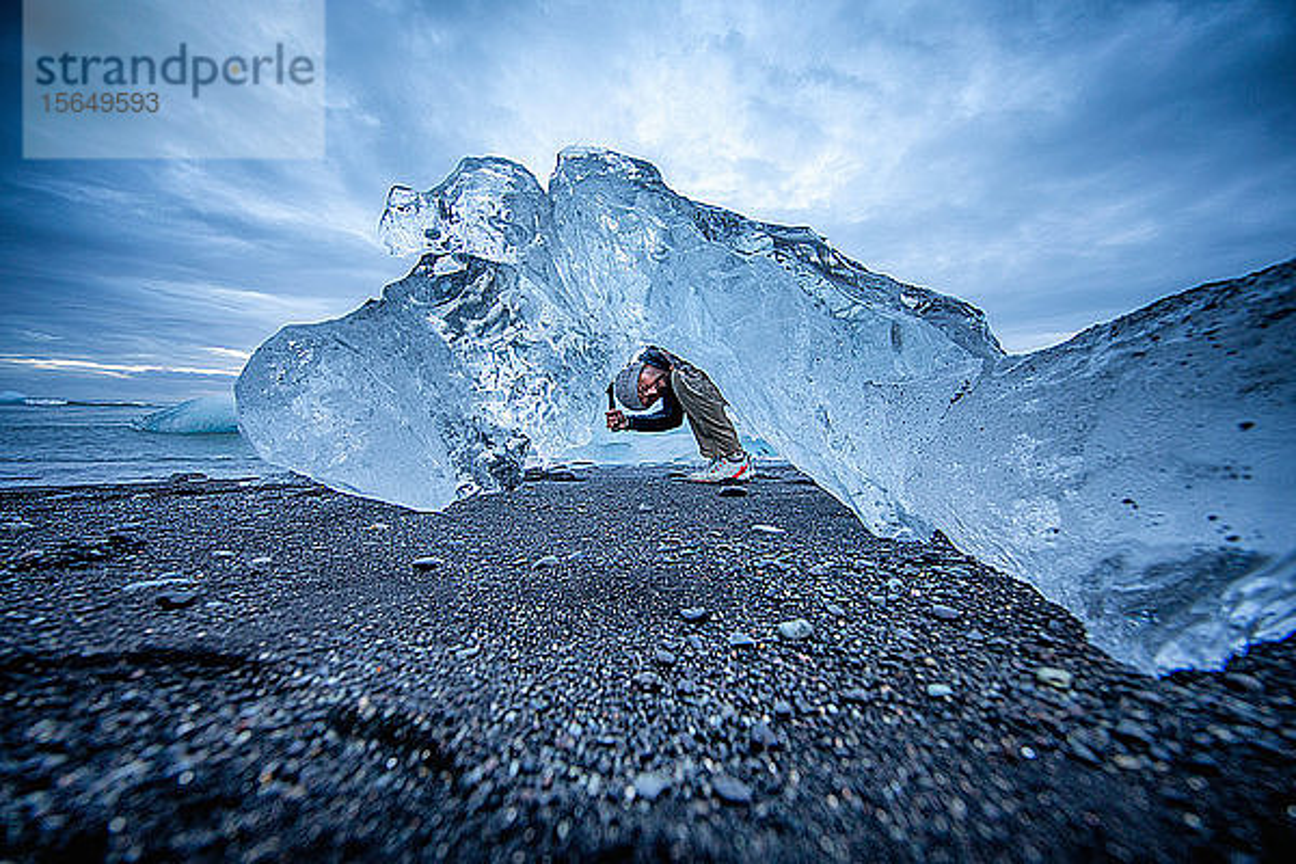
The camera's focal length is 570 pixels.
**So how far away from us is the man in this picture? No need to be exact. Tell me briefly.**
13 ft from the camera.

**Tell me the distance from the camera to the dark pants. No need to be exact. Tell me briefly.**
13 ft from the camera.

**Is the surface at x=1068, y=510 or the ice chunk at x=826, y=392 the nearer one? Tell me briefly.**
The surface at x=1068, y=510 is nearer.

